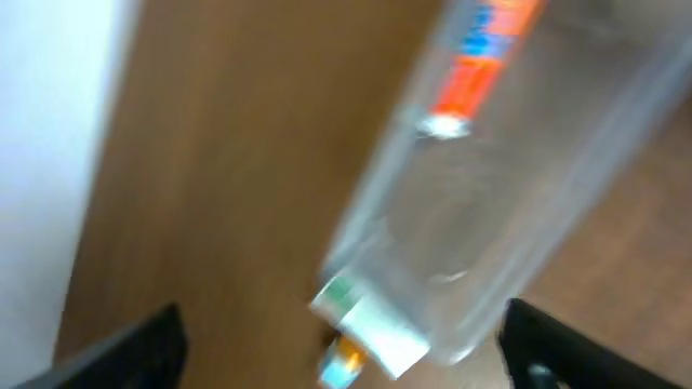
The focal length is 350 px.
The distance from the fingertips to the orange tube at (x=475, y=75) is 25.9 centimetres.
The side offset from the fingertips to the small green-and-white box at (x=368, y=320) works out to 2.1 centimetres to the right.
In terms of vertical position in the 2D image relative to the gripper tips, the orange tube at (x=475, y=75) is further up.
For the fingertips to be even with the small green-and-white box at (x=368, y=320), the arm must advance 19.8 centimetres.
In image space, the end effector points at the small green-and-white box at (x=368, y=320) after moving down.
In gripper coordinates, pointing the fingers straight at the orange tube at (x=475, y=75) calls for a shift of 10.6 centimetres to the right and 3.4 centimetres up.
